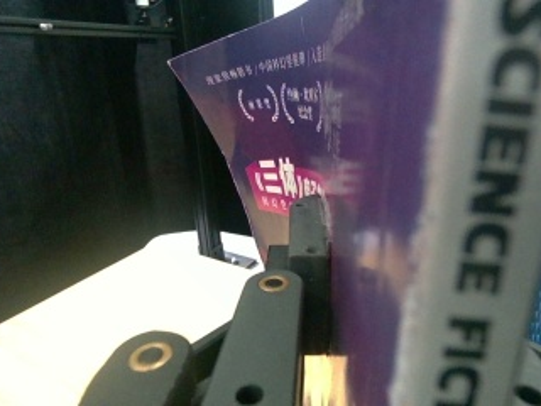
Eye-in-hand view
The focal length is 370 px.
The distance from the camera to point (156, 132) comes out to 1.54m.
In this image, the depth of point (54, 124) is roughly 1.21m.
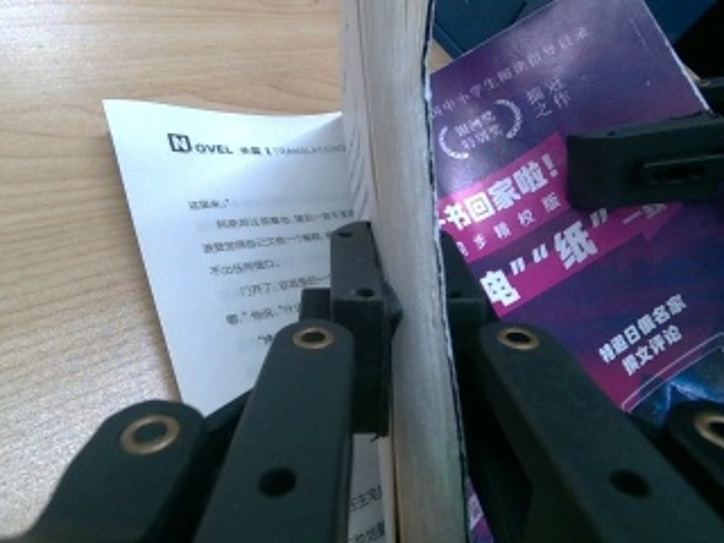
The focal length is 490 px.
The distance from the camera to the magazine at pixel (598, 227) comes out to 0.15m.
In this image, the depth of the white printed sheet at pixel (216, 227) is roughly 0.14m.
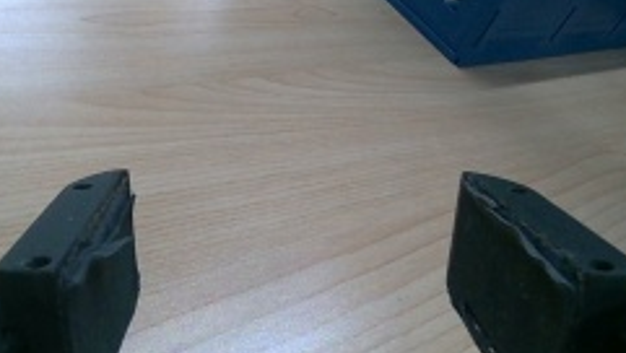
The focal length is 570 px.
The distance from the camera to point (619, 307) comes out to 0.08m.
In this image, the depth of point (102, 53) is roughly 0.25m.
